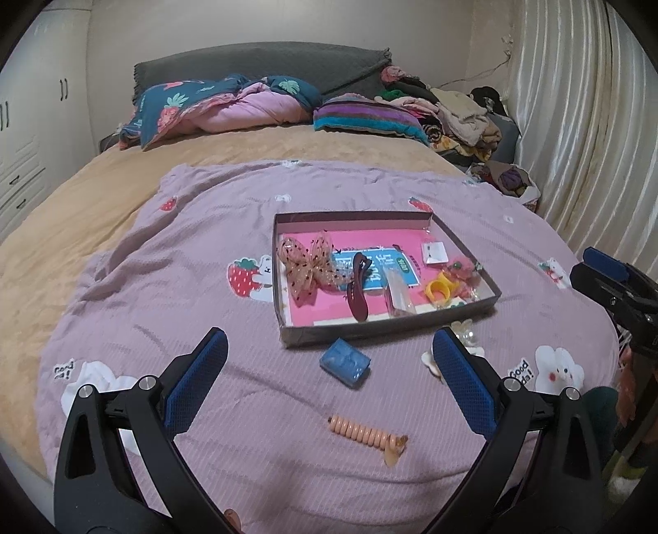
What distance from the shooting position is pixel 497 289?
0.304m

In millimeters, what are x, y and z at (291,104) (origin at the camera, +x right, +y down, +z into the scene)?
(-189, -813, 1114)

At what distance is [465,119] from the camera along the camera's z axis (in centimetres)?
141.0

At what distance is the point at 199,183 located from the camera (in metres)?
0.512

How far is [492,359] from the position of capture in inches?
10.14

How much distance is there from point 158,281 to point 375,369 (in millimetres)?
315

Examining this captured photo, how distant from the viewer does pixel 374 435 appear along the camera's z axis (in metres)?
0.185

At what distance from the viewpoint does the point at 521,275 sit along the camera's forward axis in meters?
0.384

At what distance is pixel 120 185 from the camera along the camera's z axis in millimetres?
602

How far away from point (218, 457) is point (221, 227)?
350 millimetres

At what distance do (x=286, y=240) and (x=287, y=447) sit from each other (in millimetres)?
249

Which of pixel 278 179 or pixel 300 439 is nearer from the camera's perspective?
pixel 300 439

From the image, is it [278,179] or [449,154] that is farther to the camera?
[449,154]

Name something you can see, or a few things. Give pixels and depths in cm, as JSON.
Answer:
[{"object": "tray", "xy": [387, 329], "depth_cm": 26.9}]

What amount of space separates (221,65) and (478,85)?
218.3cm

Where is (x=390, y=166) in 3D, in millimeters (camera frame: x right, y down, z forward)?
(204, -311, 771)

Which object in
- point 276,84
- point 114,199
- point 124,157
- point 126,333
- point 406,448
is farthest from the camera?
point 276,84

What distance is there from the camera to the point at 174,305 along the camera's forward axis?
28.2 centimetres
